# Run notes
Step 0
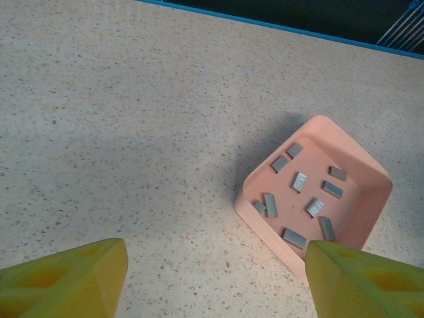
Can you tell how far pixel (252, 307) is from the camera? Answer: 24.1 cm
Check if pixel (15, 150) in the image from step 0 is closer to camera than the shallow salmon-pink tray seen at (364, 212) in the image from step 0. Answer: Yes
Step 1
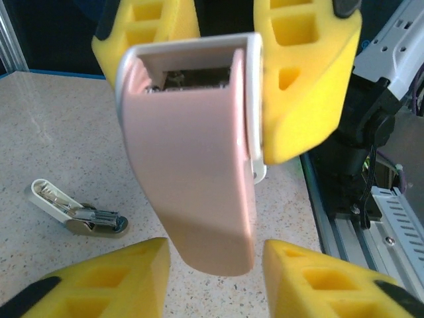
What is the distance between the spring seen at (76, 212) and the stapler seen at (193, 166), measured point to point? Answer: 28.4 cm
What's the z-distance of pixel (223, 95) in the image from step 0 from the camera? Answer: 36.3 cm
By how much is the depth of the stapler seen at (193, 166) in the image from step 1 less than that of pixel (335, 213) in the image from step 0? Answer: 26.0 cm
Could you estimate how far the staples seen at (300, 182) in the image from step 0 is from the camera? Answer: 32.4 cm
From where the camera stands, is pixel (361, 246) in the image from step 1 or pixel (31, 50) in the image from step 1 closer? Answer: Pixel (361, 246) in the image from step 1
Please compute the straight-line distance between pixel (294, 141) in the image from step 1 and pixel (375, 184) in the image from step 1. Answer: 40.9 cm
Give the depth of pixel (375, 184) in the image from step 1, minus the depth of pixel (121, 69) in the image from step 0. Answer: 6.1 cm
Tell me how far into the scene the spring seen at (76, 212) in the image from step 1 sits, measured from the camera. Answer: 29.2 cm
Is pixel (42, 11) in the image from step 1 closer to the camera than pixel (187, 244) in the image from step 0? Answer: No
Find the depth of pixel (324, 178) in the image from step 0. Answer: 34.0 cm
